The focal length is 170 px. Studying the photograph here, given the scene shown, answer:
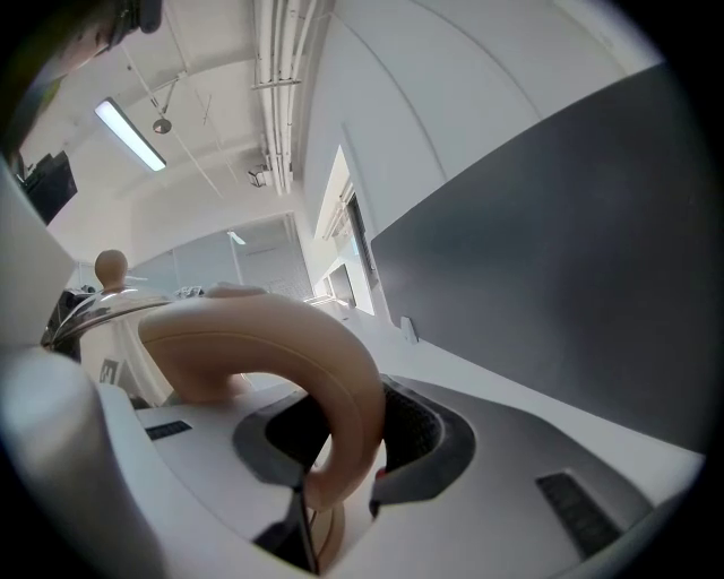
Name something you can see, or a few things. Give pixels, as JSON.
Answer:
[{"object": "wooden handle", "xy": [283, 351]}]

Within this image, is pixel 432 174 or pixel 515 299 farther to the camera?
pixel 432 174

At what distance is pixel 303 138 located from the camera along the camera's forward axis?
68.69 inches

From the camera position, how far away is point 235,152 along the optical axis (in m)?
2.091

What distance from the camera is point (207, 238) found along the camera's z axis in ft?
7.821

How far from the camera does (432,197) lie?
0.610 feet

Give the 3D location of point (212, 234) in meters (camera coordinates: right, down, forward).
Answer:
(-2.599, -1.002, 2.407)

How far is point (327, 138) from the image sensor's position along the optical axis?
1068mm

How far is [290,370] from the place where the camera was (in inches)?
2.70

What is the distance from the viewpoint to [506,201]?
110 mm

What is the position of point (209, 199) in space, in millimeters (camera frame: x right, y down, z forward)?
(-2706, -1667, 2301)

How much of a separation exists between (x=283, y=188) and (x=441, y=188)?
3.302 m

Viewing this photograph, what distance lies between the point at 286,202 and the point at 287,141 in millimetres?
1262

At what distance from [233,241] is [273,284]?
1063 mm

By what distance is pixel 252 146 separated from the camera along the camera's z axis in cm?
215.2

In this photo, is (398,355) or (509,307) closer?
(509,307)

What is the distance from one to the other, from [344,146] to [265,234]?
2447 mm

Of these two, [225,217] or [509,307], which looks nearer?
[509,307]
